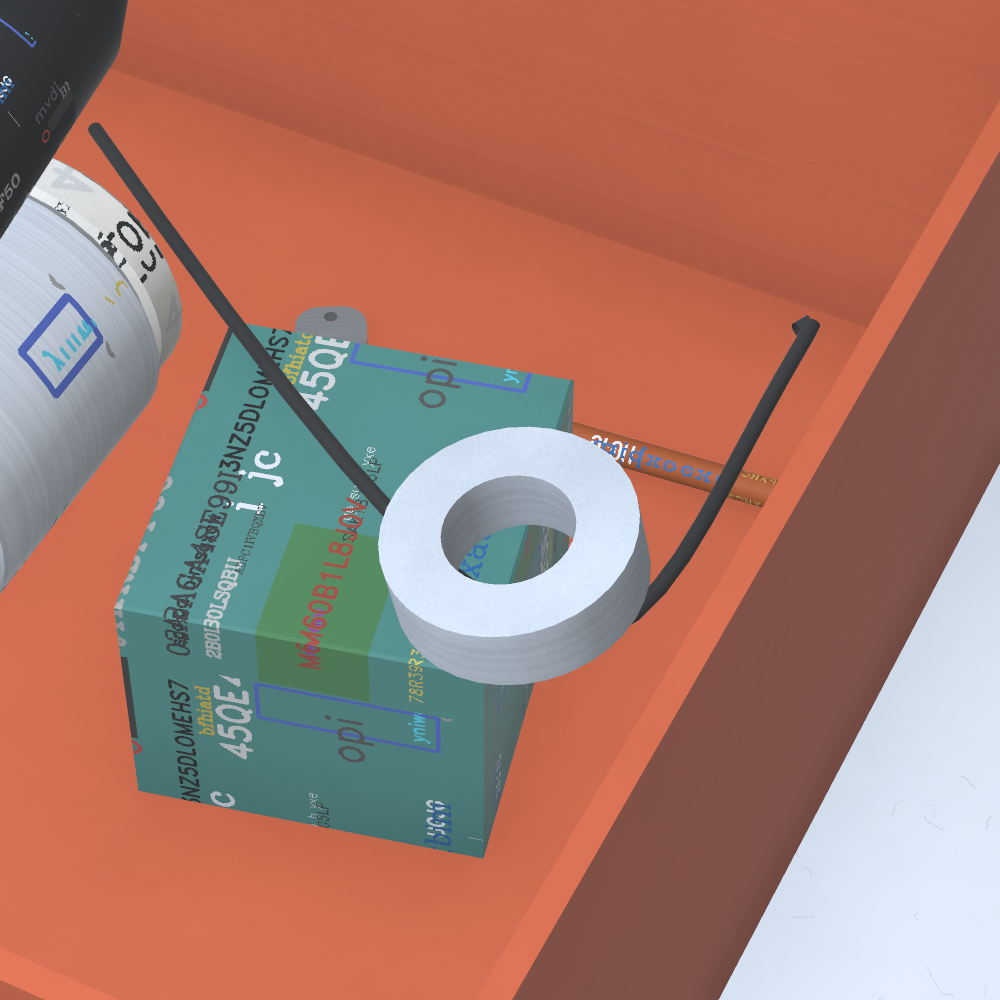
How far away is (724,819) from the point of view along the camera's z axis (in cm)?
73.4

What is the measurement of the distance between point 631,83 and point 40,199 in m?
0.195

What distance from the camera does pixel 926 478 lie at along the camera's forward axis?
824 mm

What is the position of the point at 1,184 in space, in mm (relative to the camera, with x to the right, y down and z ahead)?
(-117, -74, 755)

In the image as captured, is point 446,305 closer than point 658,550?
No

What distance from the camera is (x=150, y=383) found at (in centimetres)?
84.0

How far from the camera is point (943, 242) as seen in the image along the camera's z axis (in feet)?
2.438

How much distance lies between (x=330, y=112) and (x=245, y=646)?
0.872 feet

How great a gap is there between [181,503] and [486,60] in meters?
0.210

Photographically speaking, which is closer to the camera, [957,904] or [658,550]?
[957,904]

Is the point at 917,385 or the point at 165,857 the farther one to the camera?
the point at 165,857

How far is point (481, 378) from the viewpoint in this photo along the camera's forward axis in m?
0.838

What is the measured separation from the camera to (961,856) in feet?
2.741

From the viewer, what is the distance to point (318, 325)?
953 millimetres

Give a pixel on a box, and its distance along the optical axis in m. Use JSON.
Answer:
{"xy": [305, 607], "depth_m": 0.786}

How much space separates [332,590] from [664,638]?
125 mm

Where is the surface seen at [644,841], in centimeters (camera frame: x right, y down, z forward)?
(3.0, 7.1, 66.5)

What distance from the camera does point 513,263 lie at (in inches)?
38.42
